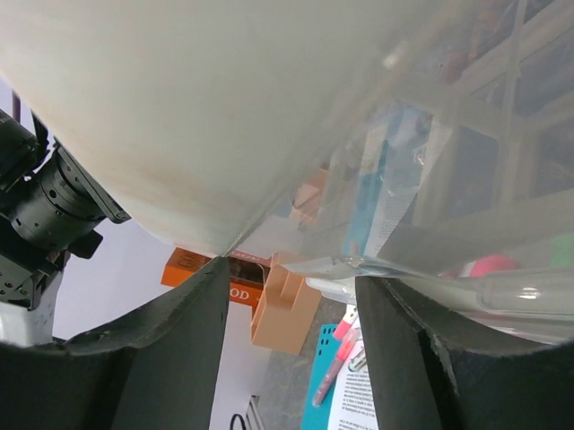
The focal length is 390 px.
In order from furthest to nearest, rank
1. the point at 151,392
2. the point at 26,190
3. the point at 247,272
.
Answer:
the point at 247,272 > the point at 26,190 > the point at 151,392

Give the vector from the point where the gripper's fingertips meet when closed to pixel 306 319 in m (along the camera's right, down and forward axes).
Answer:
(0.031, 0.164, 0.520)

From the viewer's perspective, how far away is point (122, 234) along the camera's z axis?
95.3 centimetres

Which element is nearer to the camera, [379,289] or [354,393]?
[379,289]

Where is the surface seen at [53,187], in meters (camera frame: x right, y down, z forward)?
(-0.161, -0.019, 0.271)

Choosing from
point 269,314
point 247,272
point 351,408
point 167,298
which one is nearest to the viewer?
point 167,298

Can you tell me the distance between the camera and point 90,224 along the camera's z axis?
11.58 inches

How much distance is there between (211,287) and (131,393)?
2.16 inches

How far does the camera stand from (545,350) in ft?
0.13

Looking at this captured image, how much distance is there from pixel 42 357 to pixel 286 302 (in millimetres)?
644

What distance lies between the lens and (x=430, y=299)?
0.313 feet

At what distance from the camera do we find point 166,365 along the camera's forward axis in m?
0.08

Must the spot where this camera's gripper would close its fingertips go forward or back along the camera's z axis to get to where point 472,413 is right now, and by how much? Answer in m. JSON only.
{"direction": "back", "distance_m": 0.092}

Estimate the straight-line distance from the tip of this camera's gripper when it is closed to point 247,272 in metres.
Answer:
0.67

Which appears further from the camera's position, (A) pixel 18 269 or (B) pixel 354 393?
(B) pixel 354 393

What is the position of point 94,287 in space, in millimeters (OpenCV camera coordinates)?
(-455, 171, 925)

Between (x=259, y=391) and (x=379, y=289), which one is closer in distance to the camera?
(x=379, y=289)

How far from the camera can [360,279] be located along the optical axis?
0.14 metres

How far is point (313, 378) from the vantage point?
1.713 ft

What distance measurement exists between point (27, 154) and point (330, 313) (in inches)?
17.82

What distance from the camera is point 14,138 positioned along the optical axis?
274 mm

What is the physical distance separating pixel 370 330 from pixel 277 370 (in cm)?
73.2

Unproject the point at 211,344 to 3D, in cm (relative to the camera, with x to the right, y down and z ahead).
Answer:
(-2.3, 3.9, 11.7)

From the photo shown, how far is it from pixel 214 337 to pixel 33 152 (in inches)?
9.47

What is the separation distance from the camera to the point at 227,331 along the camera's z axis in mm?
973

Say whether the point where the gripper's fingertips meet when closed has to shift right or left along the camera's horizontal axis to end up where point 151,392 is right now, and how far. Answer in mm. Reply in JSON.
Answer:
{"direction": "left", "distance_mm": 27}

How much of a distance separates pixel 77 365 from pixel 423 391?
2.30 inches
